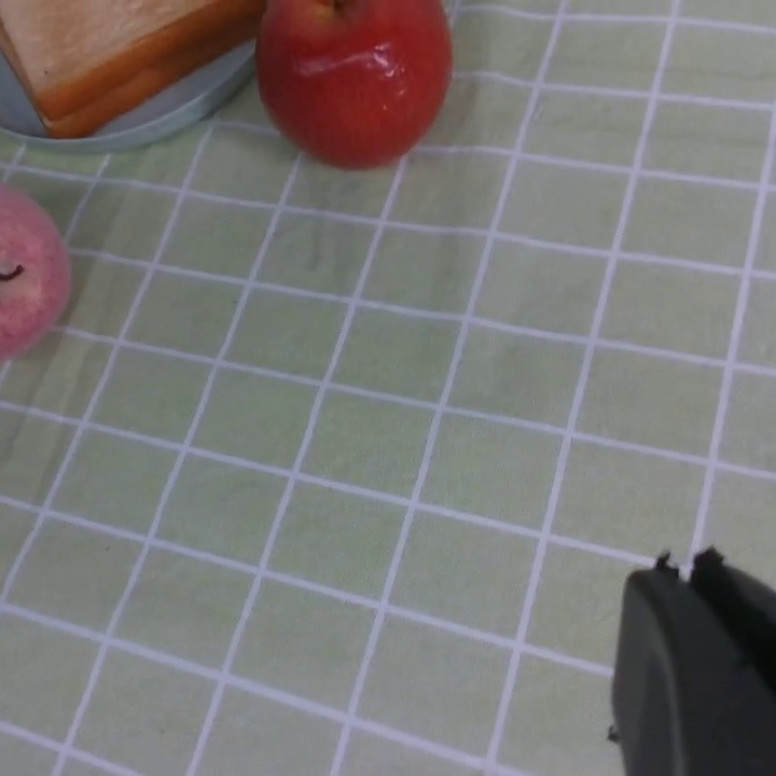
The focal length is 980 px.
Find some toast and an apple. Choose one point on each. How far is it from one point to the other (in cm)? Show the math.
Toast: at (95, 52), depth ≈ 45.5 cm
Apple: at (354, 55), depth ≈ 37.0 cm
Difference across the image ≈ 12.0 cm
Depth difference = 45.5 − 37.0 = 8.5 cm
Total distance = √(difference across the image² + depth difference²) = √(12.0² + 8.5²) = 14.7 cm
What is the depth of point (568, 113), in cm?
41.4
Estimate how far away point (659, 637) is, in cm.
9.3
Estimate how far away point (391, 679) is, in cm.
33.4
